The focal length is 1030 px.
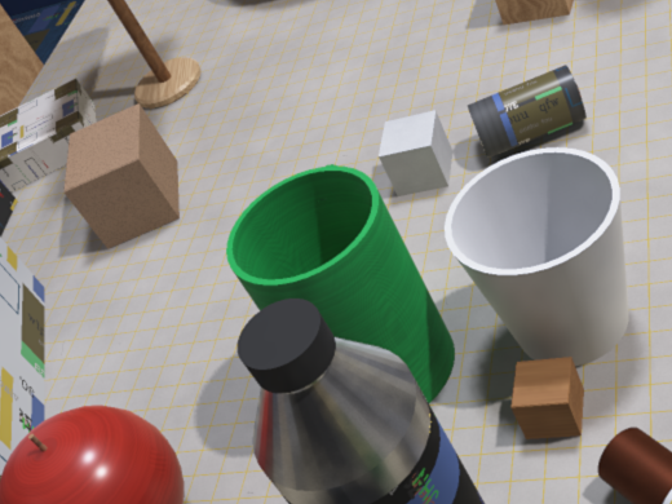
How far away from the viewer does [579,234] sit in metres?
0.483

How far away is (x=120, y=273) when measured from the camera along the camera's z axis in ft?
2.196

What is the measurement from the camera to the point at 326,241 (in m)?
0.503

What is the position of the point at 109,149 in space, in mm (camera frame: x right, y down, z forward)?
(-146, -66, 676)

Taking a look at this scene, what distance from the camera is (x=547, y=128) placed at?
1.908 feet

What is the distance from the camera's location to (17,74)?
3.883ft

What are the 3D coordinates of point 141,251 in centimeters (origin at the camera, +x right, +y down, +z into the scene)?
(-12.6, 0.0, 67.7)

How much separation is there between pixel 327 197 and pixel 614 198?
0.441 feet

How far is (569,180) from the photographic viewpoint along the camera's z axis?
46.6cm

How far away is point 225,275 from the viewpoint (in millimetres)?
624

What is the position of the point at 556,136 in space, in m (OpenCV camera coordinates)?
(0.128, -0.067, 0.592)

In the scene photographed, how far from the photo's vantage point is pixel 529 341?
464 millimetres

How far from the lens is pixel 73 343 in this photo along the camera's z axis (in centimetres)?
63.7
